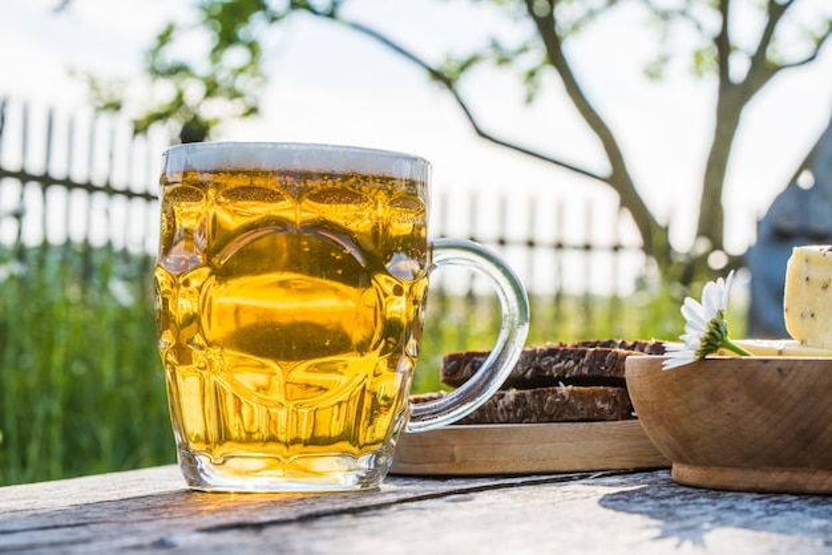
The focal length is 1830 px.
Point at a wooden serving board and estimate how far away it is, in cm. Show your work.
Position in the image: (526, 449)
Edges: (396, 452), (654, 446)
Span in the image = √((654 - 396)² + (452 - 446)²) = 258 px
True span ≈ 11.7 cm
Distance from the camera = focal length · true span / span in the image = 1830 · 11.7 / 258 = 83.0 cm
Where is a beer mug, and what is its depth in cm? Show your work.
Position in the image: (303, 312)
Edges: (295, 145), (314, 490)
Span in the image = √((314 - 295)² + (490 - 145)²) = 346 px
True span ≈ 13.8 cm
Distance from the camera = focal length · true span / span in the image = 1830 · 13.8 / 346 = 73.0 cm
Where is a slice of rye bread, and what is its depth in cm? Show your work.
Position in the image: (554, 363)
Edges: (440, 373), (661, 349)
Span in the image = √((661 - 440)² + (373 - 349)²) = 222 px
True span ≈ 10.6 cm
Distance from the camera = focal length · true span / span in the image = 1830 · 10.6 / 222 = 87.4 cm
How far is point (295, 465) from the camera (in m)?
0.723
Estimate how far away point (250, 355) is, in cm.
71.8
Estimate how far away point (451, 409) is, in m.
0.776
